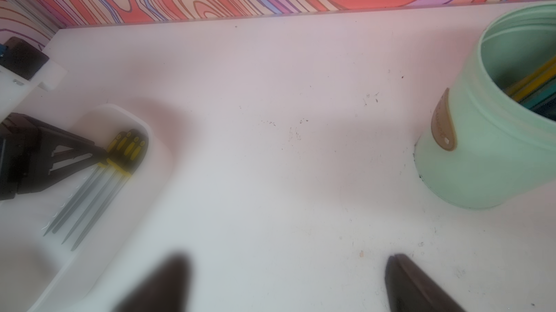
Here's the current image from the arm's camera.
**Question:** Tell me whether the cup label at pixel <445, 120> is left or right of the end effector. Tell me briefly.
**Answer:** Easy: right.

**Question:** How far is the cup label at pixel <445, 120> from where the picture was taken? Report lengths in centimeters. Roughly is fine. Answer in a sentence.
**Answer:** I'd estimate 20 centimeters.

